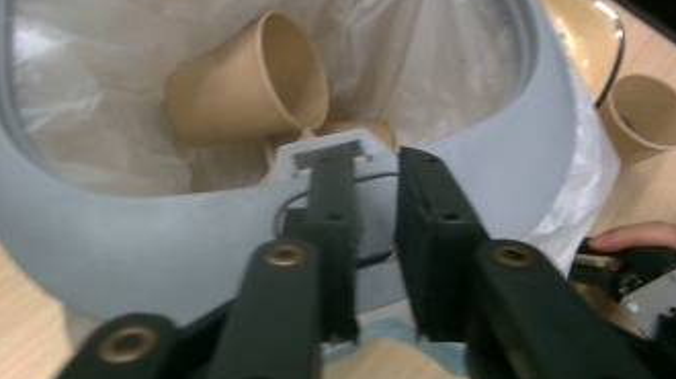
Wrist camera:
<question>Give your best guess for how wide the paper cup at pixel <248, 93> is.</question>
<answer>About 60mm</answer>
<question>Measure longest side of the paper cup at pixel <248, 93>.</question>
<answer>About 97mm</answer>
